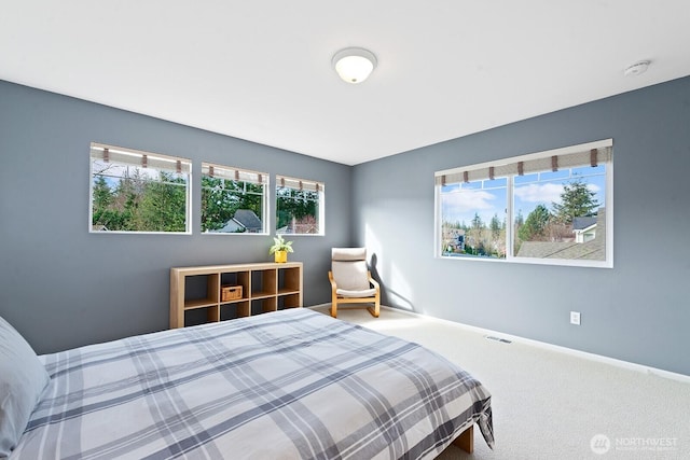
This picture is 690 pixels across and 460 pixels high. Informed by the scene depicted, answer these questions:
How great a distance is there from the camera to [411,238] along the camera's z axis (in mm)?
4461

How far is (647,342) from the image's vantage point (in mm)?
2580

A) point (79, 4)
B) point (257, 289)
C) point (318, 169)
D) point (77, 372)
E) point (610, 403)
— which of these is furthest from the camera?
point (318, 169)

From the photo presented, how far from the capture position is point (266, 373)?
1380mm

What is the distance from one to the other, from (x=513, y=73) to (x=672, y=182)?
1.65 meters

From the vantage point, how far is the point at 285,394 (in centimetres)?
119

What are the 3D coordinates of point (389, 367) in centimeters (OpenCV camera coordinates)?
(22, 68, 145)

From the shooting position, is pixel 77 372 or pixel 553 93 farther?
pixel 553 93

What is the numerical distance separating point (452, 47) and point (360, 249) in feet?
10.7

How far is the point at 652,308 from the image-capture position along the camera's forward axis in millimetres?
2570

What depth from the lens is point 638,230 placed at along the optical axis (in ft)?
8.69

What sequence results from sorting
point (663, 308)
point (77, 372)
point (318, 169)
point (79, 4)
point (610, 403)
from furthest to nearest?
point (318, 169)
point (663, 308)
point (610, 403)
point (79, 4)
point (77, 372)

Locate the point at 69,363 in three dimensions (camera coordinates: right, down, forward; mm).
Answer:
(-1359, 660, 1453)

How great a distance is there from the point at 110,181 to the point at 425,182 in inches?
152

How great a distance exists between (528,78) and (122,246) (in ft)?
13.8

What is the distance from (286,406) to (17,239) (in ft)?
10.2

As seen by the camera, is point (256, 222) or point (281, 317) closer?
point (281, 317)

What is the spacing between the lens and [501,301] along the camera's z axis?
3.49 metres

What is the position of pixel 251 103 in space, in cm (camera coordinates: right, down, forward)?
(-93, -126, 294)

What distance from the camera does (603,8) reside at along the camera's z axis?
172cm

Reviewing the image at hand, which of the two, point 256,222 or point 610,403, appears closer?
point 610,403

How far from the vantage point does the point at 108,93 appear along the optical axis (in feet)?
9.00

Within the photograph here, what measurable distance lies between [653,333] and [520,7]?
9.45 feet
